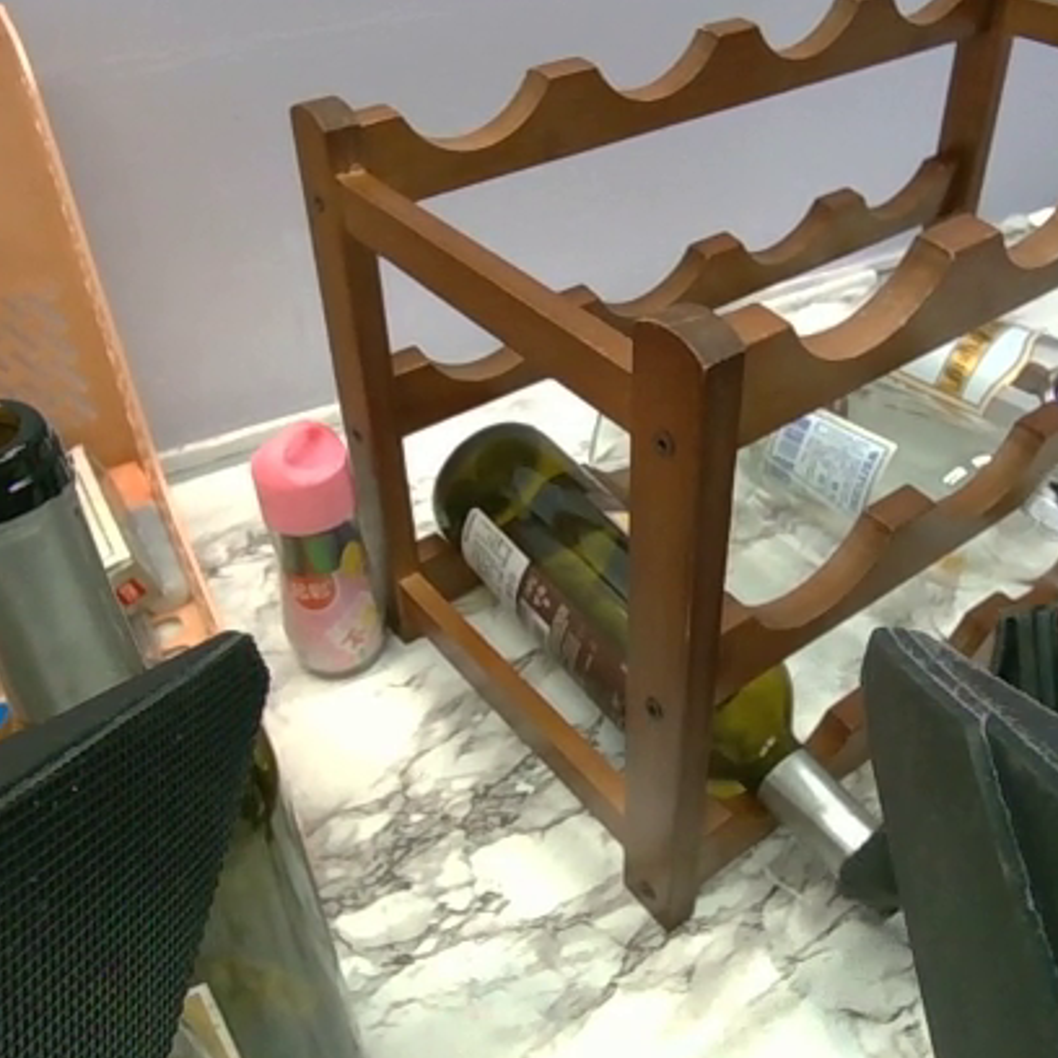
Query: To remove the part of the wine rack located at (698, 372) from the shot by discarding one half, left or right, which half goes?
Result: right
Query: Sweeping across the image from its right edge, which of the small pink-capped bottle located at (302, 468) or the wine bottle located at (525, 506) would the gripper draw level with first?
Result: the wine bottle
